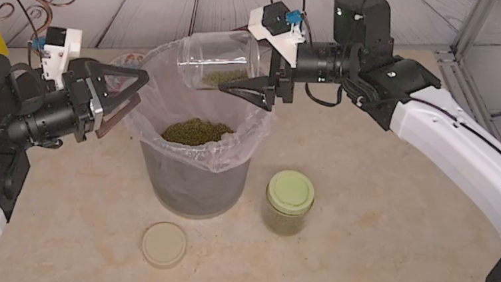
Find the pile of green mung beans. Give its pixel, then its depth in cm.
(196, 131), 99.8 cm
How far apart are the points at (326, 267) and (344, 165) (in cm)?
22.0
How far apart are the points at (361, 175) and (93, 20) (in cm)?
69.6
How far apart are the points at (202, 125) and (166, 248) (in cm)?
24.5
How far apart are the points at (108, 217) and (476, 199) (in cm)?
64.3
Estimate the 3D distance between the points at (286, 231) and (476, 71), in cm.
68.5
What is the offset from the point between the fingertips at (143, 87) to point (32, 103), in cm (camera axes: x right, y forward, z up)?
-12.7, -6.3, -1.9
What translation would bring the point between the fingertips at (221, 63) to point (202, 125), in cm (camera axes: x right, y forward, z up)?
-2.3, 27.6, -11.0
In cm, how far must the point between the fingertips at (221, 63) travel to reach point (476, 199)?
35.8
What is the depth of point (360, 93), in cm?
60.6
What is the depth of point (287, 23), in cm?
61.9
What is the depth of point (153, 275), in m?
0.882
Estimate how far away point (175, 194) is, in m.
0.904
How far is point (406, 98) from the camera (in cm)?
57.2
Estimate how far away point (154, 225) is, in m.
0.931
